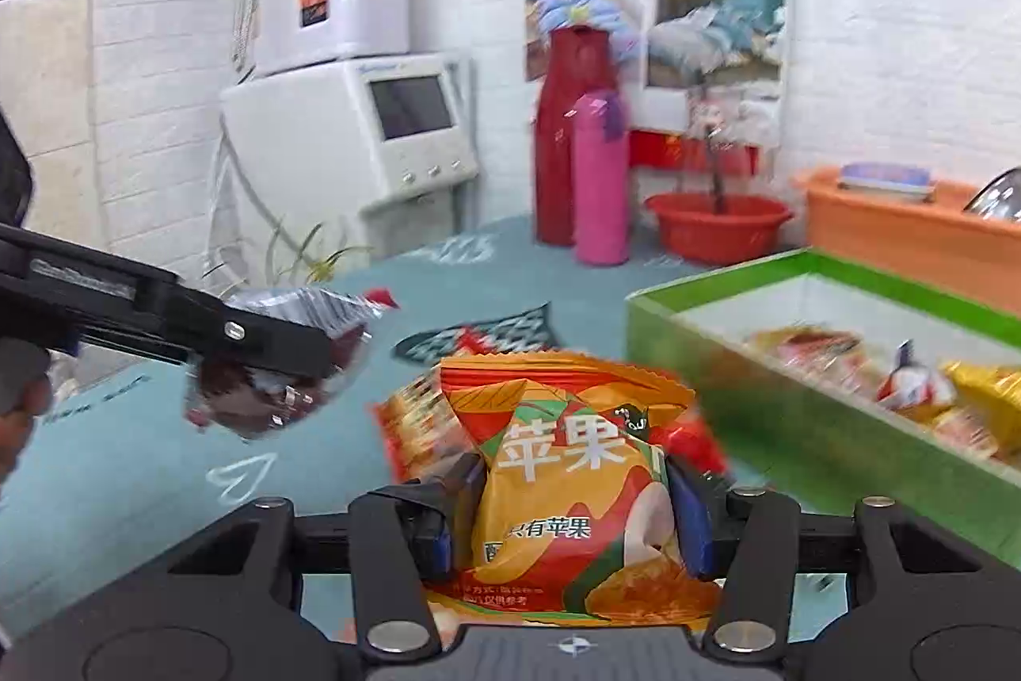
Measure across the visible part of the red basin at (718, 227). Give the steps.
Real span ~ 14.4 cm
Edges: (658, 226), (780, 231)
Span in pixels = sqrt((780 - 658)**2 + (231 - 226)**2) = 122 px
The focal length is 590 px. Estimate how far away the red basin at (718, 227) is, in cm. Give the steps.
Depth = focal length * real span / span in pixels = 590 * 14.4 / 122 = 69.6 cm
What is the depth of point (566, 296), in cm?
59.0
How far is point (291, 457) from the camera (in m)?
0.331
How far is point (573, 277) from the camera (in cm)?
64.3
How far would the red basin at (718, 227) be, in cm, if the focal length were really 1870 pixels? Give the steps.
Depth = focal length * real span / span in pixels = 1870 * 14.4 / 122 = 220.7 cm
